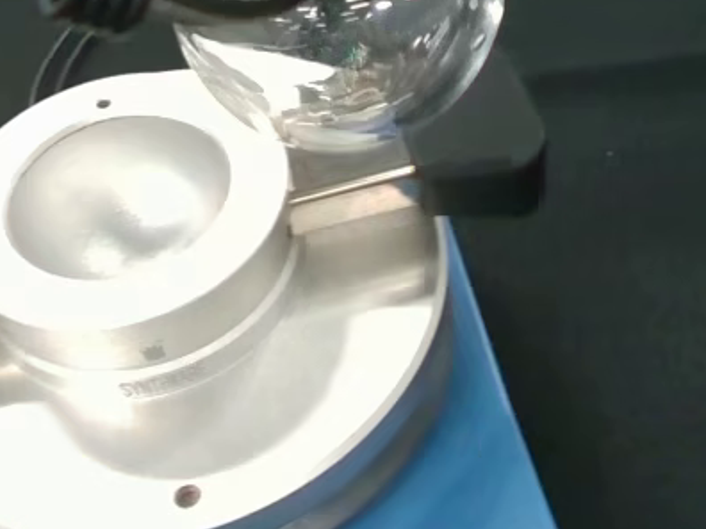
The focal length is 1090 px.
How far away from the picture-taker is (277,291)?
0.241 meters

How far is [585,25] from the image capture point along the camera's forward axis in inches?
17.21

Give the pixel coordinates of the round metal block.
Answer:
(123, 260)

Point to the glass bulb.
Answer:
(355, 27)

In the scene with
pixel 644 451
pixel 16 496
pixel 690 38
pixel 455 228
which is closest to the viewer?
pixel 16 496

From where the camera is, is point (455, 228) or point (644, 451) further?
point (455, 228)

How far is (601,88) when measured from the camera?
0.414m

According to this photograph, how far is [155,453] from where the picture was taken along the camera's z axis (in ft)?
0.751

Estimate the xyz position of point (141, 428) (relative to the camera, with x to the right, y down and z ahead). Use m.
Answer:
(-0.045, 0.035, 0.233)

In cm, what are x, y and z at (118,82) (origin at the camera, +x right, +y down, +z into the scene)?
(-5.7, -4.5, 26.5)

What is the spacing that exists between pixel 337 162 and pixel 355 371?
0.047 m

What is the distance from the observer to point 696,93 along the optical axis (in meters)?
0.408

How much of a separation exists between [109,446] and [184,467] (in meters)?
0.018

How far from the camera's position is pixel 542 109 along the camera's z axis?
1.346 feet

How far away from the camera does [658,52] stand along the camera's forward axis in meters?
0.423

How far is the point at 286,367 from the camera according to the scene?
0.239 meters

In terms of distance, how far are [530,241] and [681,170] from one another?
62 mm

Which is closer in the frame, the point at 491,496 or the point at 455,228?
the point at 491,496

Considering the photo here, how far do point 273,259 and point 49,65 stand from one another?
0.822 feet
